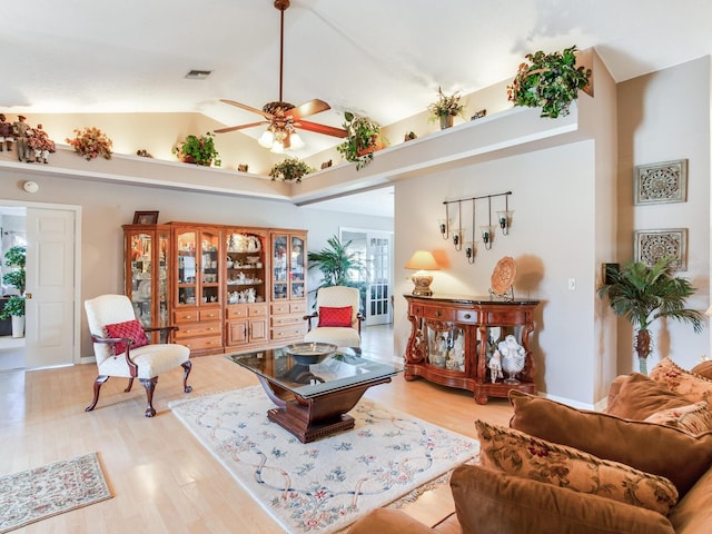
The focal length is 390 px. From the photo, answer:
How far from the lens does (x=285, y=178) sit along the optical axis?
20.4ft

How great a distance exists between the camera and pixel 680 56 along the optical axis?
3371mm

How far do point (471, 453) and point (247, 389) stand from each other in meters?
2.36

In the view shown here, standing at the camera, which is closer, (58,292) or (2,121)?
(2,121)

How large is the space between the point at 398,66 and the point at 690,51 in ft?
8.22

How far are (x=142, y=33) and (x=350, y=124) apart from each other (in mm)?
2360

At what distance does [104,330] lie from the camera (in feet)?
12.1

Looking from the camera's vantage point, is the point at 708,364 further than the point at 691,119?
No

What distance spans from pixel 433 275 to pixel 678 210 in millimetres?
2435

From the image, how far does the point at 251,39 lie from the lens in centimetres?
380

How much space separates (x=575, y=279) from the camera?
3627 mm

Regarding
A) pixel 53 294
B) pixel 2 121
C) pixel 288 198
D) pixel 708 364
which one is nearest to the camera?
pixel 708 364

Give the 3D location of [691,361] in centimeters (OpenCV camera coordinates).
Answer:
(301, 84, 352)

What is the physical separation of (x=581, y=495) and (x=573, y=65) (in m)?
3.15

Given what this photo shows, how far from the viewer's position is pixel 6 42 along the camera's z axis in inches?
118

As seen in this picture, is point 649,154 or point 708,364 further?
point 649,154

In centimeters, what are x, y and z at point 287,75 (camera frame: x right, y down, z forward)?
(-81, -228, 466)

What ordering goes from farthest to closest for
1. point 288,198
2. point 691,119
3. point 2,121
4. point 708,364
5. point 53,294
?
point 288,198 → point 53,294 → point 2,121 → point 691,119 → point 708,364

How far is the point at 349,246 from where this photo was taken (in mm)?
8219

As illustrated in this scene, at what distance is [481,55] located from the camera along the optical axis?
3613mm

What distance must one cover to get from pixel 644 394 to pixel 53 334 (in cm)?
617

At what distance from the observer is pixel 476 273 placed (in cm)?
441

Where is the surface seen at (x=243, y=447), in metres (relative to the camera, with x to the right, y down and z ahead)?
(-0.81, 1.29, 2.80)
